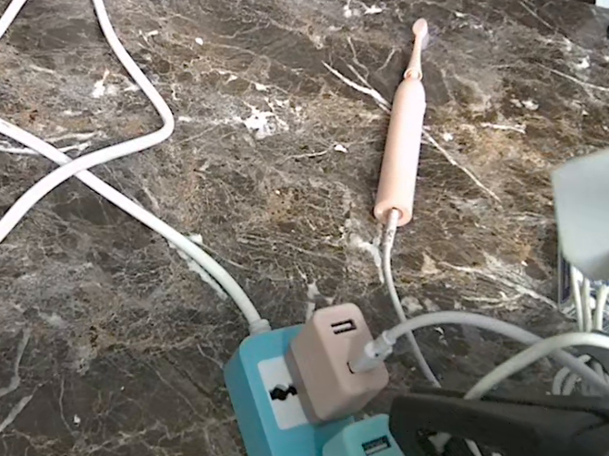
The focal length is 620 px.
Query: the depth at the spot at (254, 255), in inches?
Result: Roughly 15.4 inches from the viewpoint.
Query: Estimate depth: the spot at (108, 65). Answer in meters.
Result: The depth is 0.431 meters.
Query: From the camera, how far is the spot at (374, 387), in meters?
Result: Roughly 0.288 meters.
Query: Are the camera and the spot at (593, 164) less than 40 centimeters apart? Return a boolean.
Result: True
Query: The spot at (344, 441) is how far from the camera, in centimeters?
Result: 27.7 centimeters or so.
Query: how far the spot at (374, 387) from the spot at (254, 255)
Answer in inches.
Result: Roughly 5.2 inches in a straight line.
